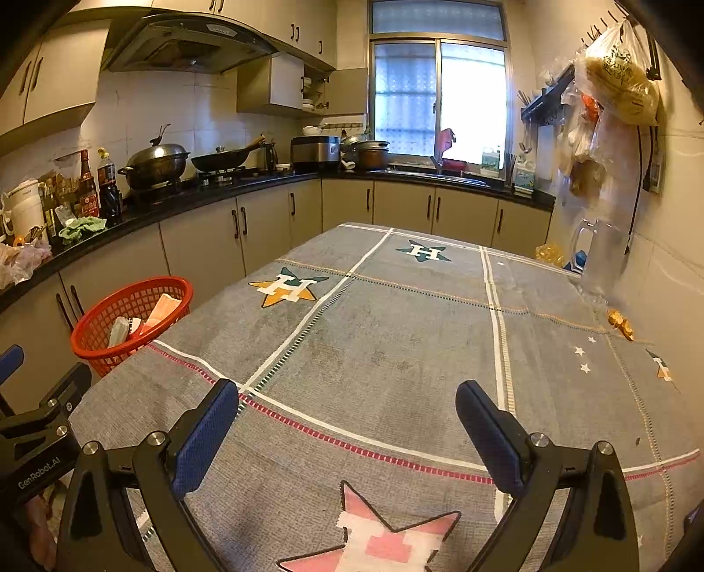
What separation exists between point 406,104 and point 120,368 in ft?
7.781

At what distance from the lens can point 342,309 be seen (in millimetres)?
308

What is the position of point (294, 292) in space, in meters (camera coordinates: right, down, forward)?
(-0.067, -0.015, 0.340)

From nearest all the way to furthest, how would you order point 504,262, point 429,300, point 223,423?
point 223,423 < point 429,300 < point 504,262

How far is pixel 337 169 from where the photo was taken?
1.655 metres

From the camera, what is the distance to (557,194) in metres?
1.029

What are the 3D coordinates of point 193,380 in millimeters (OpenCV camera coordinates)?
(-132, 66, 198)

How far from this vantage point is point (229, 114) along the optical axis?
1318mm

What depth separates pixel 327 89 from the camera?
5.576ft

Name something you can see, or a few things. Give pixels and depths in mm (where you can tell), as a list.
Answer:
- red mesh basket (94, 323)
- grey tablecloth (373, 343): 260 mm
- glass jug (600, 260)

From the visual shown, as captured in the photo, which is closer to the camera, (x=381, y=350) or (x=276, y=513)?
(x=276, y=513)

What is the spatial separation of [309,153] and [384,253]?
1405 millimetres

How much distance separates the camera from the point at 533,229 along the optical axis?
3.976 feet

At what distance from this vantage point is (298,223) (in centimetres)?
149.9

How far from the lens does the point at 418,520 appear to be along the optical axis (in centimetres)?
11.5

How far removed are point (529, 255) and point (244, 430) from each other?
5.337 ft

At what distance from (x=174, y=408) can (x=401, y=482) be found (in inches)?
6.90

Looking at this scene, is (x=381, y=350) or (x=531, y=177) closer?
(x=381, y=350)
